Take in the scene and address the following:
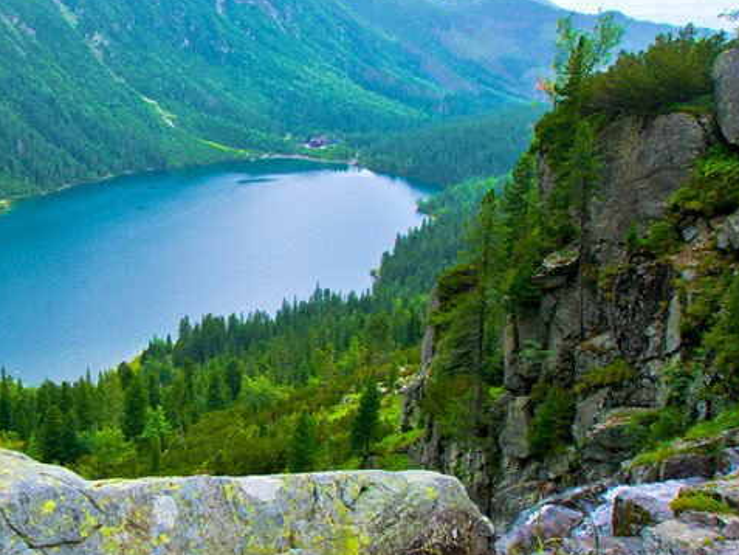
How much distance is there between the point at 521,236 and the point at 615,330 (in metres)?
8.22

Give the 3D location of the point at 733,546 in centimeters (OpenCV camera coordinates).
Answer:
(394, 315, 974)

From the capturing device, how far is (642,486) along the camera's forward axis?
1447cm

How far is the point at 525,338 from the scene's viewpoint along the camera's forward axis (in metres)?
34.0

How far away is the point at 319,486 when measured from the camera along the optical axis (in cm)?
906

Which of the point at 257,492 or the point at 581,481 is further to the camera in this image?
the point at 581,481

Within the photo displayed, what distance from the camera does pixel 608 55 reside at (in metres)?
48.4

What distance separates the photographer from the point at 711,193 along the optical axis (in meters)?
26.2

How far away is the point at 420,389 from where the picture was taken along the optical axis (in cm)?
4581

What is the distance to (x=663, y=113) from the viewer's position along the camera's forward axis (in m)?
29.5

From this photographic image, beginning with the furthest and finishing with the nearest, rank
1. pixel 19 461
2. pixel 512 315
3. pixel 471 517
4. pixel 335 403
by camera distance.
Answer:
pixel 335 403
pixel 512 315
pixel 471 517
pixel 19 461

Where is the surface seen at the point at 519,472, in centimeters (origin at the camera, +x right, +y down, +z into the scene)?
(543, 793, 3166)

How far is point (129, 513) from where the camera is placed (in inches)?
279

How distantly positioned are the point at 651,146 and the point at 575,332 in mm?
7237

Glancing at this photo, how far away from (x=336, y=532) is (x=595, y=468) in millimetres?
19138

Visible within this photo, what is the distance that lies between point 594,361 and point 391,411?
36631 millimetres

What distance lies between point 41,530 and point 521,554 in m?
6.49

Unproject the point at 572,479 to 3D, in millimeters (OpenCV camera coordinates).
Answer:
(6444, 7116, 27792)

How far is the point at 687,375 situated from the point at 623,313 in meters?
5.05

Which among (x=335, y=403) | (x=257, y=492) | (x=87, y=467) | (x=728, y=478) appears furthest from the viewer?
(x=335, y=403)

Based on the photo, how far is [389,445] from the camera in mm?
48420

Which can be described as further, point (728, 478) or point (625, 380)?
point (625, 380)

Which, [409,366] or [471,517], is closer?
[471,517]
